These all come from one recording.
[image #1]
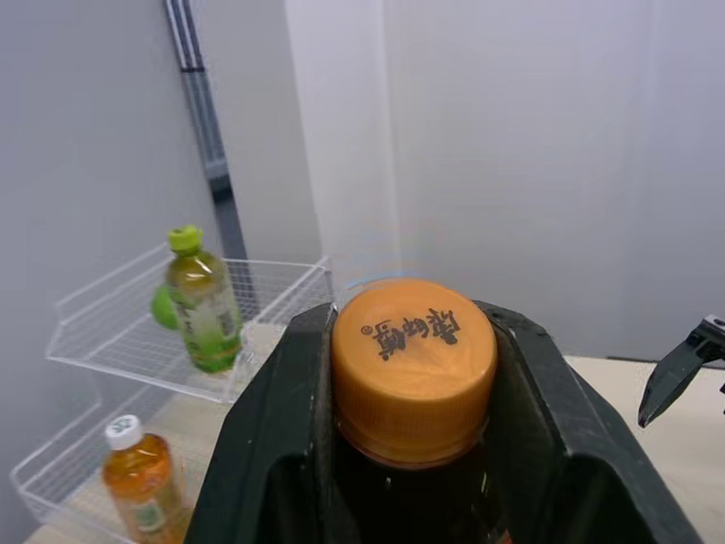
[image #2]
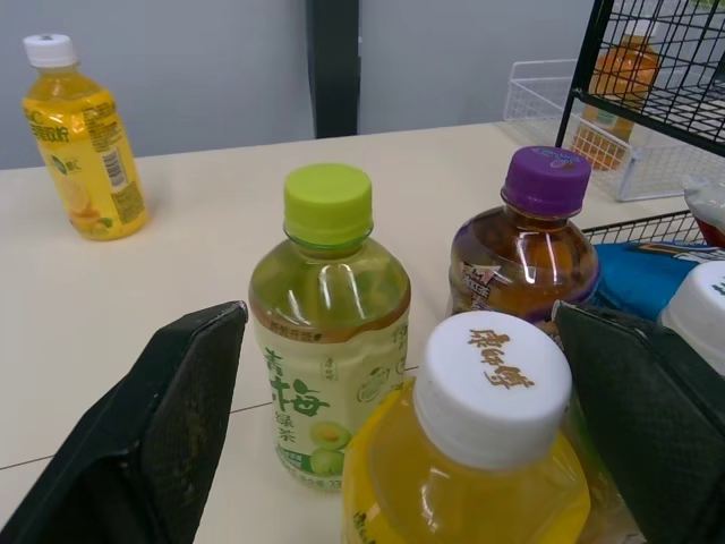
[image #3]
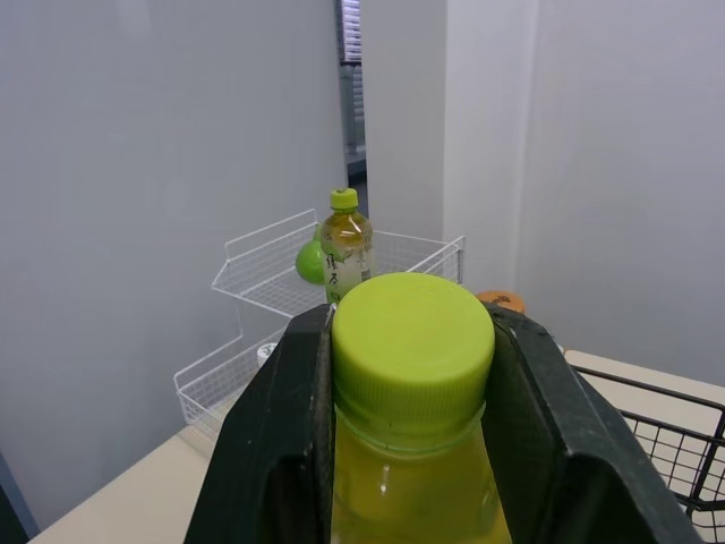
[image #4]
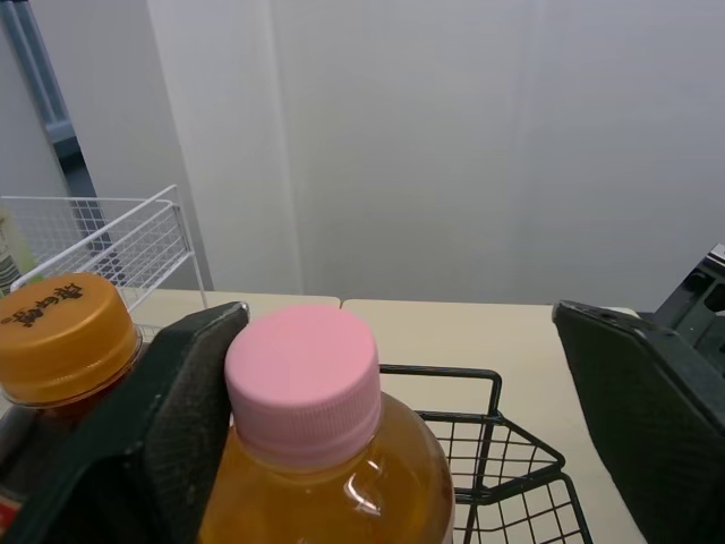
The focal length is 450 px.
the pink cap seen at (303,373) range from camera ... 7.5 centimeters
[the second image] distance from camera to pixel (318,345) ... 15.7 centimeters
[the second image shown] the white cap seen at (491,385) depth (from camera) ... 8.1 centimeters
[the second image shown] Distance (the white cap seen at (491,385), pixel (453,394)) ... 0.7 centimeters
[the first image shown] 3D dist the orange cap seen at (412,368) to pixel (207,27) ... 94.8 centimeters
